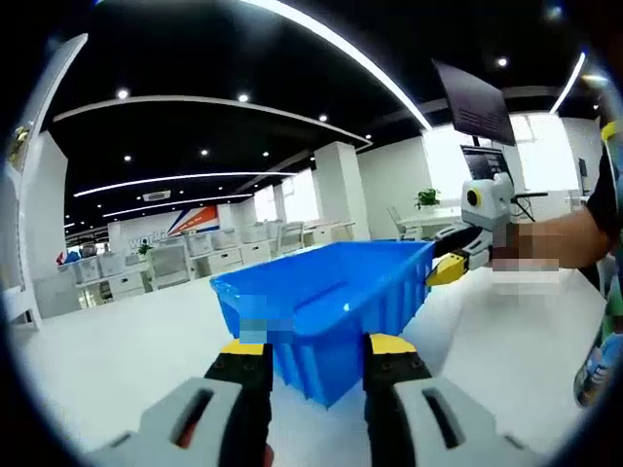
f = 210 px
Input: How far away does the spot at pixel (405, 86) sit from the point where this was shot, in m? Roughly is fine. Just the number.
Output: 2.4
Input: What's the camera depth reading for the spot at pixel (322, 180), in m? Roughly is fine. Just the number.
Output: 4.7
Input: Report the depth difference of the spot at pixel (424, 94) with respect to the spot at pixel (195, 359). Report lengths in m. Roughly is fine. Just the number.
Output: 2.3
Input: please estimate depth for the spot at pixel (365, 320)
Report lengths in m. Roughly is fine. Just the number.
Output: 0.1
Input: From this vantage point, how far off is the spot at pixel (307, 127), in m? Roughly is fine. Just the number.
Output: 3.7
